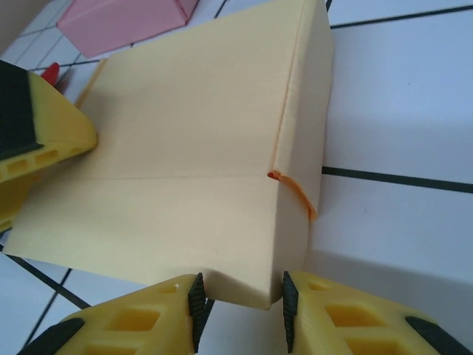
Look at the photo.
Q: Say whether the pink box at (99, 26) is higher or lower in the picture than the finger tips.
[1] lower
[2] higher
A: 2
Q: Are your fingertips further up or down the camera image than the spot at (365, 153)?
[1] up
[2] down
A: 2
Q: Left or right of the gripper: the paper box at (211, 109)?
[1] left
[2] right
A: 1
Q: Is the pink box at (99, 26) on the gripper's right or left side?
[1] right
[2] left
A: 2
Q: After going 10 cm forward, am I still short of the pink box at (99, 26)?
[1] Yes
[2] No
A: 1
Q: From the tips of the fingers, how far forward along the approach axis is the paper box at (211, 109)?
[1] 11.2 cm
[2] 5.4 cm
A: 2
